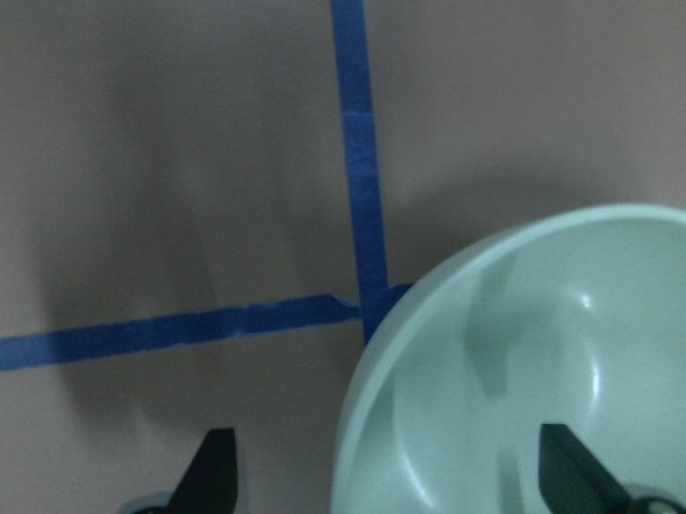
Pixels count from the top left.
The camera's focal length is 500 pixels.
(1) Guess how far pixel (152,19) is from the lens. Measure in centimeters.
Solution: around 13.7 cm
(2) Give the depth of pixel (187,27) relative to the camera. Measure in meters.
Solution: around 0.139 m
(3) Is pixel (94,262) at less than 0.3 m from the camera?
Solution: yes
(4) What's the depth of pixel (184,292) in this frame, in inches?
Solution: around 5.8 in
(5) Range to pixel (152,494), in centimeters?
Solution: around 15.5 cm
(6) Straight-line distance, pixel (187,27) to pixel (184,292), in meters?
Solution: around 0.076 m
